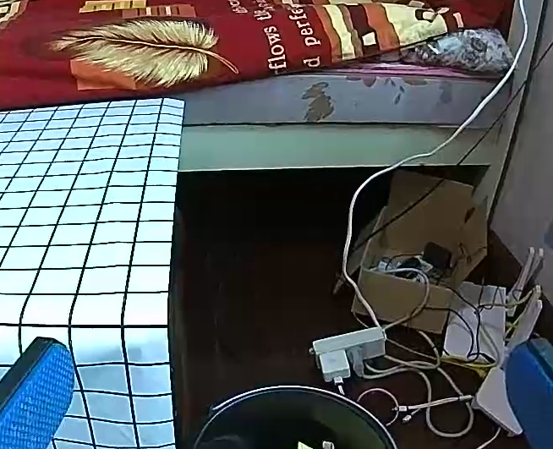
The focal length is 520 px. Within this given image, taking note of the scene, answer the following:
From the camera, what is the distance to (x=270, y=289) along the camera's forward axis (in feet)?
3.661

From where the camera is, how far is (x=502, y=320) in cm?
100.9

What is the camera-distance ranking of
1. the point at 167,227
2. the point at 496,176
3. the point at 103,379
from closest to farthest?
the point at 103,379, the point at 167,227, the point at 496,176

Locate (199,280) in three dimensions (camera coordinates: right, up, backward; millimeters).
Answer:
(-167, -123, -1128)

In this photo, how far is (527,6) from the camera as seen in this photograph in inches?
36.19

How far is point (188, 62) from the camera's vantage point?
33.71 inches

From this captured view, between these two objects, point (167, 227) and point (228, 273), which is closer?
point (167, 227)

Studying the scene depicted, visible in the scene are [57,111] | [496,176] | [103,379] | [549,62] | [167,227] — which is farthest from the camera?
[496,176]

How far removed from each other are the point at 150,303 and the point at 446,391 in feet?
2.190

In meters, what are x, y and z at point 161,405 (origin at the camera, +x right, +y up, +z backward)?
(-0.105, -0.167, -0.449)

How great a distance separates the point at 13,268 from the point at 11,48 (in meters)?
0.558

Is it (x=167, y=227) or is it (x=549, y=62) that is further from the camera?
(x=549, y=62)

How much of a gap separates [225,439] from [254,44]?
0.647m

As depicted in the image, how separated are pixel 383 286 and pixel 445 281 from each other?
0.163m

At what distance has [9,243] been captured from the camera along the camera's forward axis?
49.2cm

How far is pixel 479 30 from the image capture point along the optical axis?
94.6 cm

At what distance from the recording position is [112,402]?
440 millimetres

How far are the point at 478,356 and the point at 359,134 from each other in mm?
495

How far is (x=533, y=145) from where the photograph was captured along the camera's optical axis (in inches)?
40.25

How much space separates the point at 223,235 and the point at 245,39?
53.1 centimetres

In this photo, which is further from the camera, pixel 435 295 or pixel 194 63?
pixel 435 295

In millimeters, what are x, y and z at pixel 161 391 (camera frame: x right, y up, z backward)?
(-102, -150, -441)

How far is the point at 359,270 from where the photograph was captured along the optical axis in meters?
1.042
